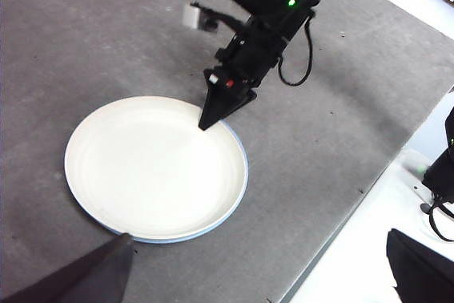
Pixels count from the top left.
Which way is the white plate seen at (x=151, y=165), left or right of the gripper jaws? Left.
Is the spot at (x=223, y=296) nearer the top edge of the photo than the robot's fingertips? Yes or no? No.
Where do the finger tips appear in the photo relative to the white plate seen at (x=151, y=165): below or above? Below.
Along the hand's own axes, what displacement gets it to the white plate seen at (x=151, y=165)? 14.4 cm to the left, 10.9 cm down and 33.2 cm forward.
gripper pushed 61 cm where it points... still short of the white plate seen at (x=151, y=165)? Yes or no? No.
